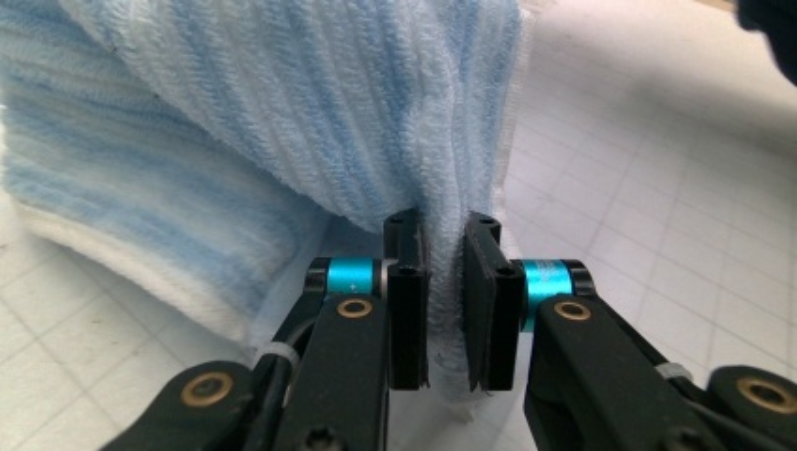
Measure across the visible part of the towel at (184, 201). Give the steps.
Physical size ≈ 14.3 cm
Opposite edges: (17, 201), (493, 201)
Apparent size = 493 - 17 = 476 px
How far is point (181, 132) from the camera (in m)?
0.128
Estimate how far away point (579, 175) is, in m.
0.191
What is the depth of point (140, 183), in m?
0.126
